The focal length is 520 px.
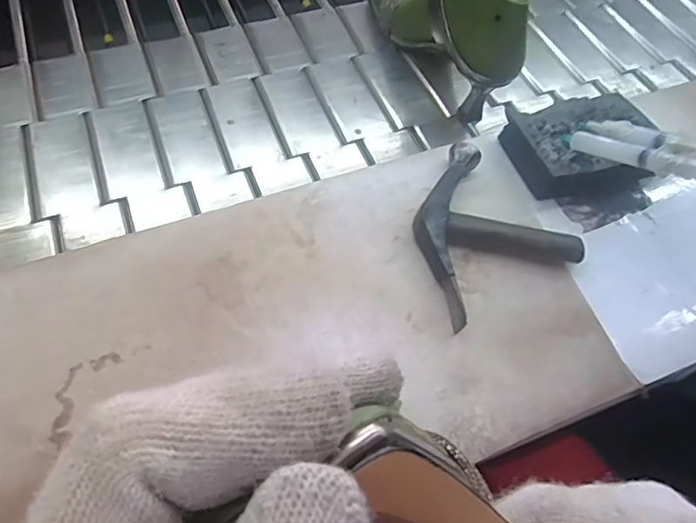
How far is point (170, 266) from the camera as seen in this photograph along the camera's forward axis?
1.306 ft

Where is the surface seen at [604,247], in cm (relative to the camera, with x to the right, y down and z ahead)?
(21.4, -1.4, 47.4)

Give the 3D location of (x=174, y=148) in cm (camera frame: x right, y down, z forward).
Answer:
(-18.2, -11.8, 52.1)

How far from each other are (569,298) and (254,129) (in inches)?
13.53

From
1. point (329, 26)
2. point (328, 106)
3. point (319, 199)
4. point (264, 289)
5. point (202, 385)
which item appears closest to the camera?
point (202, 385)

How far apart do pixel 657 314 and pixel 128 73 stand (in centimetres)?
57.0

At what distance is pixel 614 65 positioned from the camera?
0.70 metres

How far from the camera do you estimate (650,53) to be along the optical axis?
719 mm

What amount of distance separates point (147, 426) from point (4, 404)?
1.004 feet

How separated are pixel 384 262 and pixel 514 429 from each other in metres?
0.15

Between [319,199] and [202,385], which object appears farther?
[319,199]

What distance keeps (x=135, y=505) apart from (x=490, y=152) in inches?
18.67

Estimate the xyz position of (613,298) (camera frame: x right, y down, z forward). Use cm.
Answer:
(21.0, 2.8, 45.5)

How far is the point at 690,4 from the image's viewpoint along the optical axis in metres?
0.79

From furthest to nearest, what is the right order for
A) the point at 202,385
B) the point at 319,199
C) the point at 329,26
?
the point at 329,26 → the point at 319,199 → the point at 202,385

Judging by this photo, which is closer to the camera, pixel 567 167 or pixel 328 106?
pixel 567 167

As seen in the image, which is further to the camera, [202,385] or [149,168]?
[149,168]

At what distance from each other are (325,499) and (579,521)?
0.296 feet

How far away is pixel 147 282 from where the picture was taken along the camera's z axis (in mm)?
388

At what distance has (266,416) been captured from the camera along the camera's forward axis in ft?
0.36

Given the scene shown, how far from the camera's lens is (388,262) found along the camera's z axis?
438mm

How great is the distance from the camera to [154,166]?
0.51m

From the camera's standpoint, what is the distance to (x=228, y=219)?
0.43m
